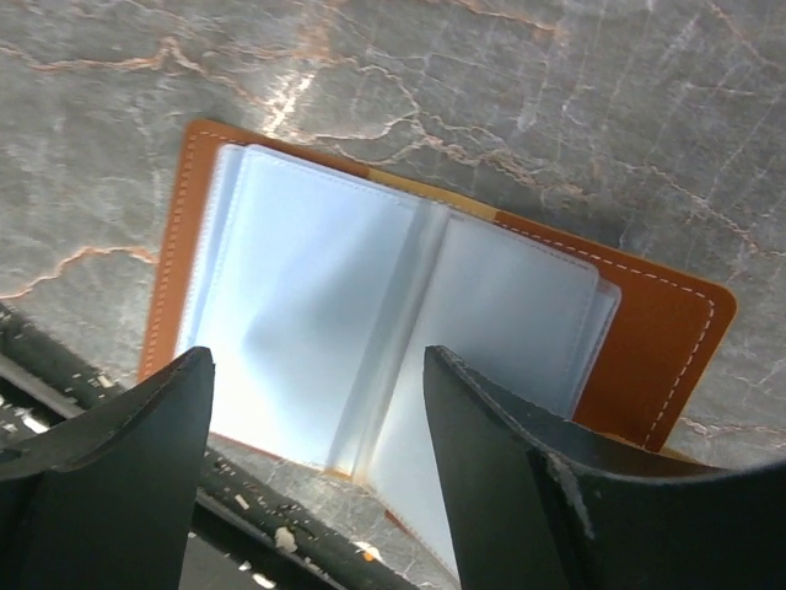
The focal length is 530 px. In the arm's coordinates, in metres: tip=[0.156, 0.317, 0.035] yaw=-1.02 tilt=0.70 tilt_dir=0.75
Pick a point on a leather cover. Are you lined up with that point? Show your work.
Leather cover: pixel (674, 316)
Spot straight below the gripper: (329, 339)
Offset right in the picture: about 0.097 m
Offset up in the picture: about 0.012 m
Picture right, in the arm's axes = (cos(yaw), sin(yaw)) = (cos(-1.02), sin(-1.02)) = (0.523, -0.852)
Picture up, in the arm's axes = (-sin(yaw), cos(yaw)) = (0.852, 0.523)
Move = offset right * picture right + offset up * picture up = 0.097 * (0.523, -0.852) + 0.012 * (0.852, 0.523) = (0.061, -0.076) m
Goal = tip + move = (0.156, 0.317) + (0.061, -0.076) = (0.217, 0.241) m
Distance to move = sqrt(0.061^2 + (-0.076)^2) = 0.097 m
Lined up (within 0.02 m)? 0.097 >= 0.02, so no
